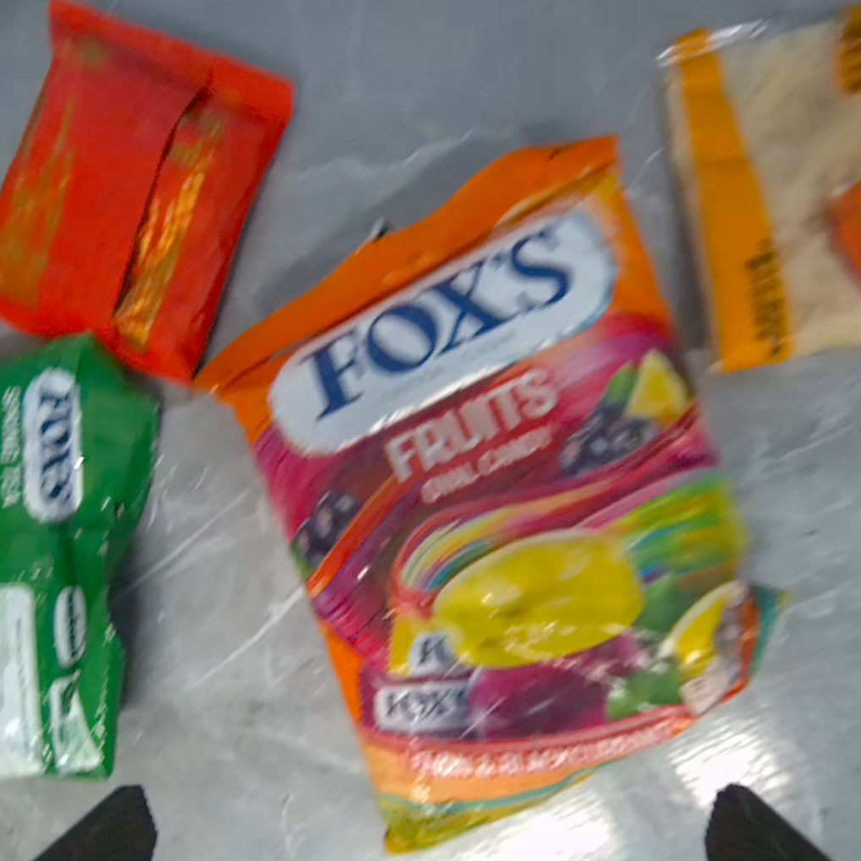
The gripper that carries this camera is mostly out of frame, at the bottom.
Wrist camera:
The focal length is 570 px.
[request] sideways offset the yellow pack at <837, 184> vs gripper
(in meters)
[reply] 0.110 m to the right.
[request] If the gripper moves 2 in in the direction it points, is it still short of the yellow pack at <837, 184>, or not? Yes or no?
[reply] Yes.
